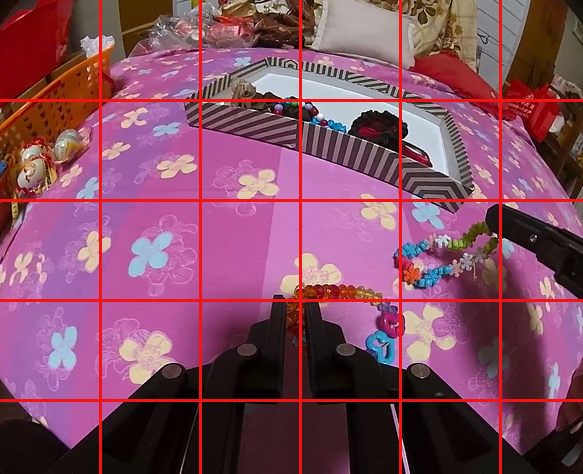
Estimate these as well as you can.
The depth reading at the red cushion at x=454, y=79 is 55.2 cm.
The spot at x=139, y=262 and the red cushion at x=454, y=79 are 95.3 cm apart.
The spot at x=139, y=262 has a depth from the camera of 15.6 cm.
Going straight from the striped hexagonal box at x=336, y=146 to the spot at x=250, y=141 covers 9.4 cm.
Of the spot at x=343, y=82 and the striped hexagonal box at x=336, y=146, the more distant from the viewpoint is the spot at x=343, y=82.
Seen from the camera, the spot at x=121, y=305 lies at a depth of 13.6 cm.
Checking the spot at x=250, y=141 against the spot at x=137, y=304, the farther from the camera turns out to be the spot at x=250, y=141.
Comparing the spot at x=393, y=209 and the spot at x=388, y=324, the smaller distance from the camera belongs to the spot at x=388, y=324.
